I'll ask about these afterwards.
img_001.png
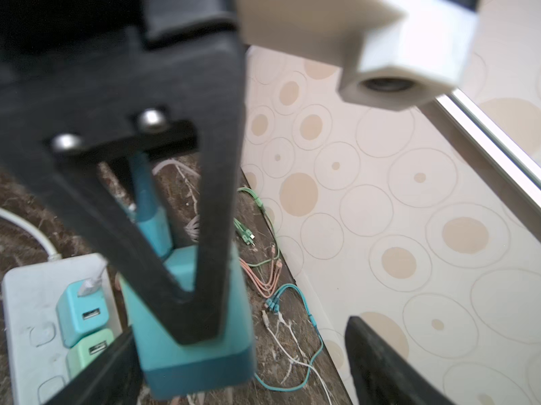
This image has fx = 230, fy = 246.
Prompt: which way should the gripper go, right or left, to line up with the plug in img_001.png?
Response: left

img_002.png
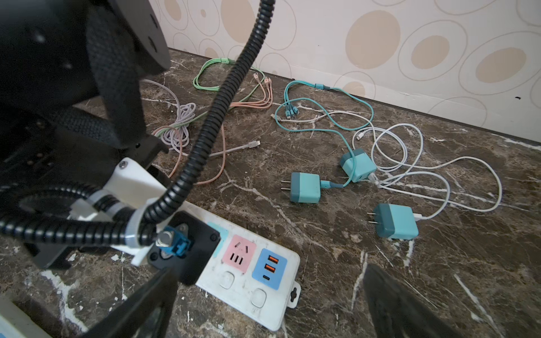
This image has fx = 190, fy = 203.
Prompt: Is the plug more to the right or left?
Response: right

